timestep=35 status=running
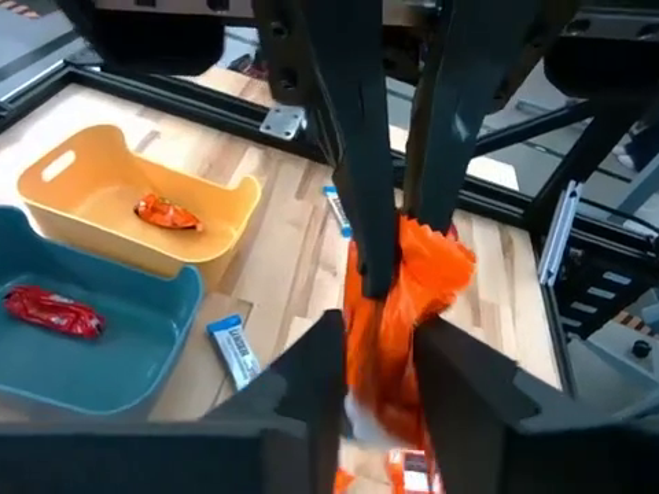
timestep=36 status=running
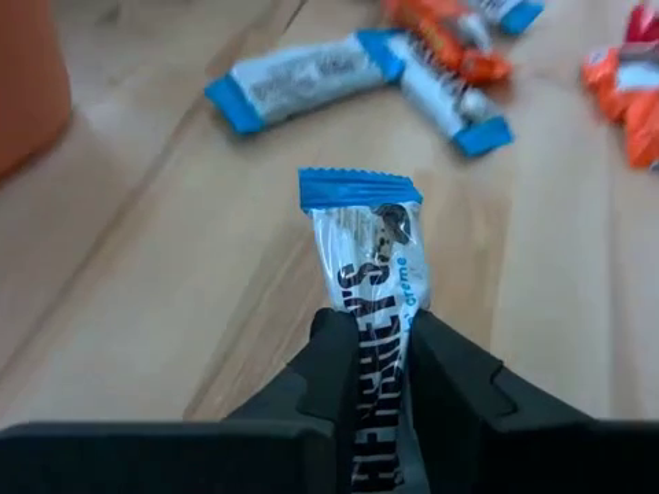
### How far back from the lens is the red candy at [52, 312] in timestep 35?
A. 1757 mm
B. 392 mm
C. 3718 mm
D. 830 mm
B

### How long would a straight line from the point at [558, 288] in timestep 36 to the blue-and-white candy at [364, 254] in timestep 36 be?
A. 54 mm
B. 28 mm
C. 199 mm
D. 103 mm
D

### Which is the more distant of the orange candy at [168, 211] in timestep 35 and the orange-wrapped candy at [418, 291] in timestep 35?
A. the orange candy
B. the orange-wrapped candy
A

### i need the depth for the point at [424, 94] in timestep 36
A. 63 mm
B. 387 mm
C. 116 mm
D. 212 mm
D

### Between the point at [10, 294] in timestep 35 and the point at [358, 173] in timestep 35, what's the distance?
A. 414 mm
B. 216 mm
A

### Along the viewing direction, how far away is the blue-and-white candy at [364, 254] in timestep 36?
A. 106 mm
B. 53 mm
A

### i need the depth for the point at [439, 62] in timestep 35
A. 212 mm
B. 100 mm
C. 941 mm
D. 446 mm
B

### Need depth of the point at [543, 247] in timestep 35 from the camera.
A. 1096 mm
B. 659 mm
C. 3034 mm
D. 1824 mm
B

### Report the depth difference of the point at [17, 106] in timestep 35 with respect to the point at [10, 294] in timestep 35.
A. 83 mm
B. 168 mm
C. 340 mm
B

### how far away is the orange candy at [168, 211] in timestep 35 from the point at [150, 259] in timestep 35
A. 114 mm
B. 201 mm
A

